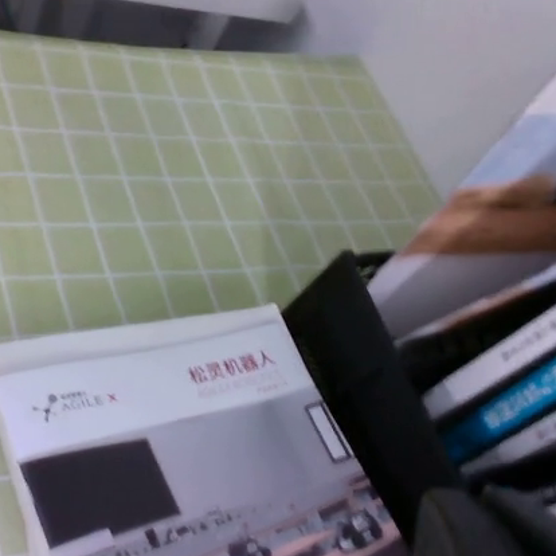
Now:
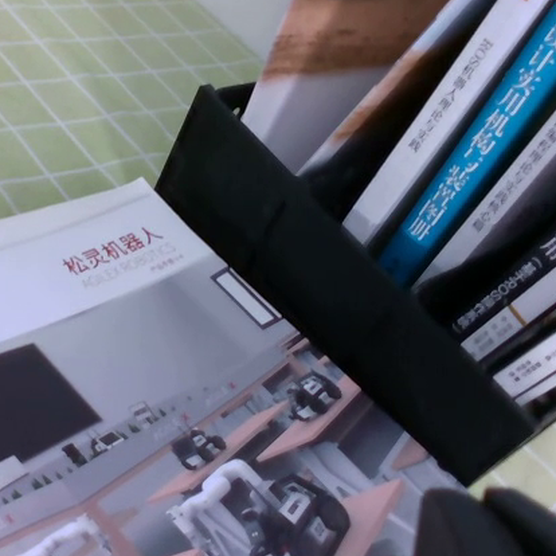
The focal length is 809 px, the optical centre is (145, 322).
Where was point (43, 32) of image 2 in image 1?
[237, 131]
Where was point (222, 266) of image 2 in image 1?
[317, 399]
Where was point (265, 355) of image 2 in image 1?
[328, 486]
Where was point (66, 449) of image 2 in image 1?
[147, 532]
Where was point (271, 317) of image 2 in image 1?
[345, 454]
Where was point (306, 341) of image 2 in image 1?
[368, 483]
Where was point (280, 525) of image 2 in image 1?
out of view
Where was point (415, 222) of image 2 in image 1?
[490, 411]
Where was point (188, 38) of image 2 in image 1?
[367, 151]
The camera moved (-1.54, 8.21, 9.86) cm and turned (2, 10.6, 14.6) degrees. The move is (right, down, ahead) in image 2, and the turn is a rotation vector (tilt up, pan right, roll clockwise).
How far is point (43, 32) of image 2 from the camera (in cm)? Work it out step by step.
Match in image 1: (237, 131)
Lens distortion: small
With the camera's turn undone = (237, 131) rotated by (-2, -10.6, -14.6) degrees = (41, 162)
Shift in y = 162 - 32 = 130 px
Pixels from centre = 162 - 322 = -160 px
Depth = (focal length * move down - pixels from centre * move ahead) / shift = (809 * 8.21 - (-160) * 9.86) / 130 = (6641.89 - (-1577.6)) / 130 = 8219.49 / 130 = 63.2 cm
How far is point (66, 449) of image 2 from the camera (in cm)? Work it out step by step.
Match in image 1: (147, 532)
Lens distortion: small
With the camera's turn undone = (147, 532) rotated by (-2, -10.6, -14.6) degrees = (55, 576)
Shift in y = 576 - 449 = 127 px
Pixels from centre = 576 - 322 = 254 px
Depth = (focal length * move down - pixels from centre * move ahead) / shift = (809 * 8.21 - 254 * 9.86) / 127 = (6641.89 - 2504.44) / 127 = 4137.45 / 127 = 32.6 cm
